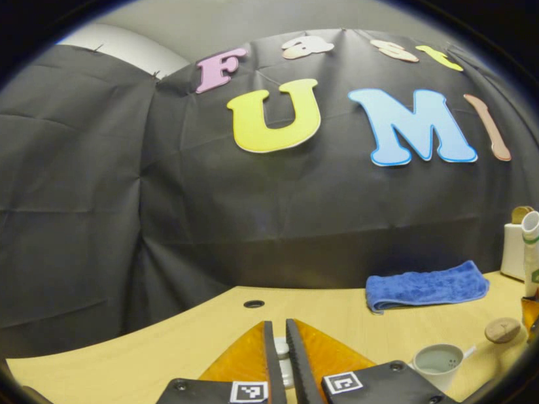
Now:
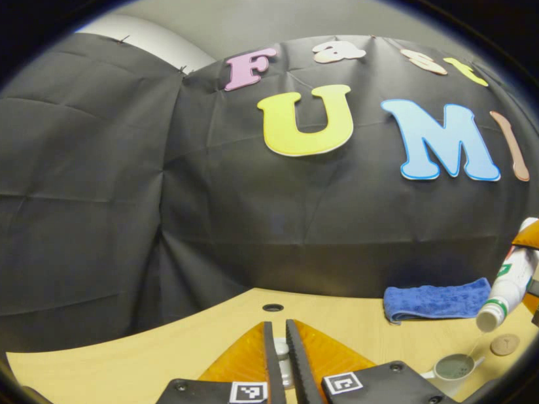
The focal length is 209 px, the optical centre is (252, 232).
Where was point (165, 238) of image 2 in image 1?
[146, 243]
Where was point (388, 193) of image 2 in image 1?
[360, 182]
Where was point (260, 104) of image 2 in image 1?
[229, 104]
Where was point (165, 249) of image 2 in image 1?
[148, 254]
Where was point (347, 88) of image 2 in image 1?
[314, 82]
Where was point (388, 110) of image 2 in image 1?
[356, 99]
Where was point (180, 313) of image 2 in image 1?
[167, 314]
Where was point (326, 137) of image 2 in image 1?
[293, 131]
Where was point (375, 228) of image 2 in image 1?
[350, 218]
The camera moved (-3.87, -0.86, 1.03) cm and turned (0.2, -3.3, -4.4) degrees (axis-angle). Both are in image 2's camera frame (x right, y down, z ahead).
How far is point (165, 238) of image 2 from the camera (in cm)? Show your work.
Same point in image 1: (146, 243)
Lens distortion: too large to triangulate
Depth by eye ≈ 85.1 cm
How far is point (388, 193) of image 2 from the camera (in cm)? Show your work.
Same point in image 1: (360, 182)
Lens distortion: too large to triangulate
Depth by eye ≈ 50.5 cm
